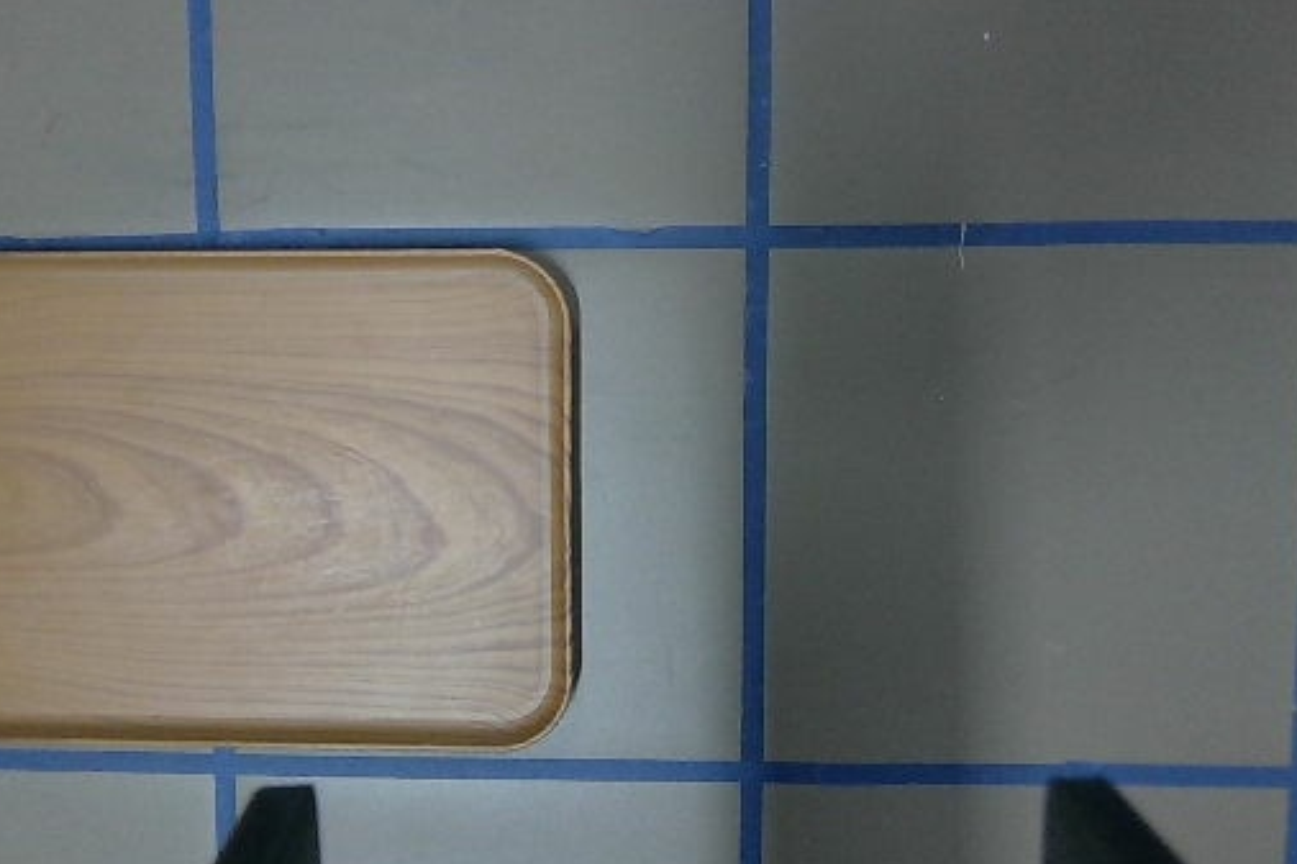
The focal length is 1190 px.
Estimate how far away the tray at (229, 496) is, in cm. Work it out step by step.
True span ≈ 22.5 cm
Edges: (228, 255), (231, 748)
Span in pixels = sqrt((231 - 228)^2 + (748 - 255)^2) = 493 px
Depth = focal length * true span / span in pixels = 1190 * 22.5 / 493 = 54.3 cm
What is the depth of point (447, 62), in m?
0.515
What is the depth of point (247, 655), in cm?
54.1
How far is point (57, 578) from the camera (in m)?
0.542
